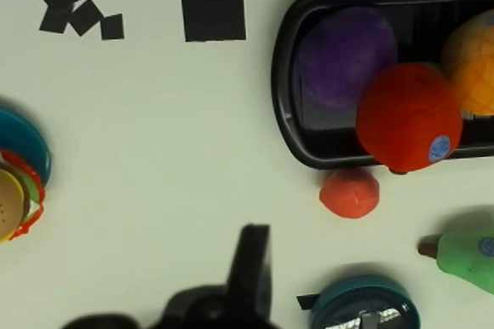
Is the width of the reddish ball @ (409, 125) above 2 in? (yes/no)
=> yes
